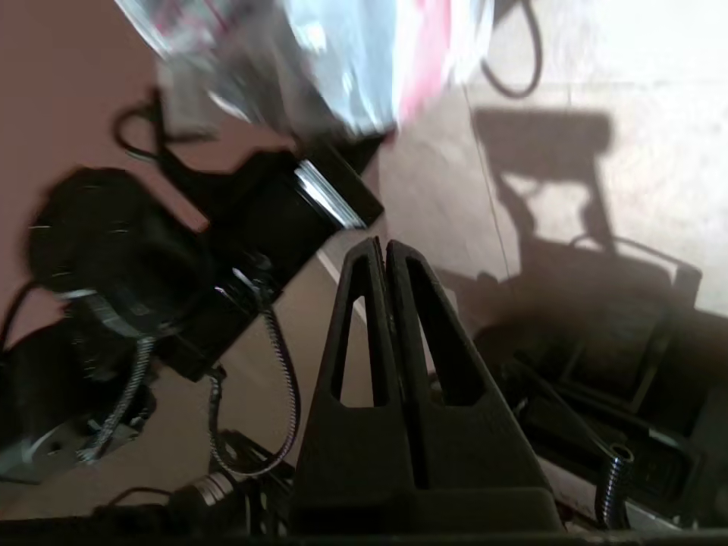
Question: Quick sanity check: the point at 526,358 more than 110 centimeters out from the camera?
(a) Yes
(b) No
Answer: (b) No

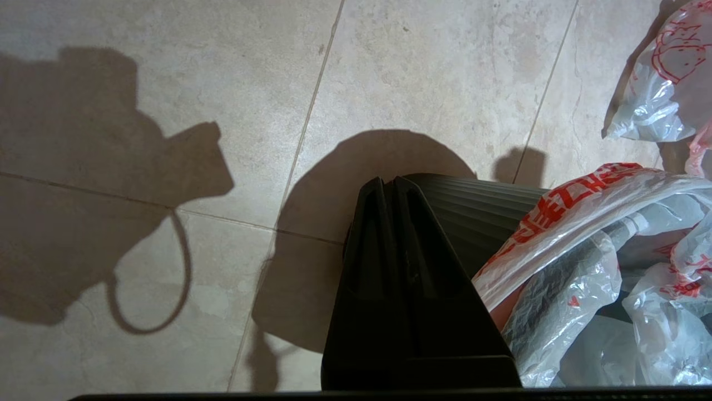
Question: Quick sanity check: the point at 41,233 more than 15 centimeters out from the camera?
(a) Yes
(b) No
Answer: (a) Yes

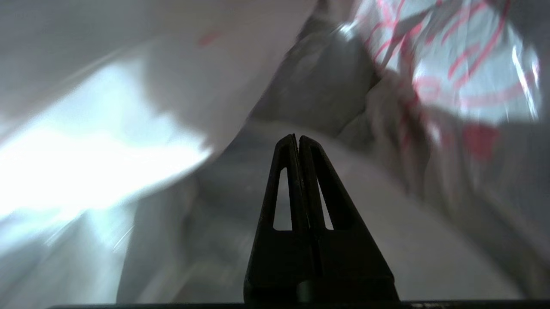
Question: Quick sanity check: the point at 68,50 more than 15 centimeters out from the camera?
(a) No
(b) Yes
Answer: (b) Yes

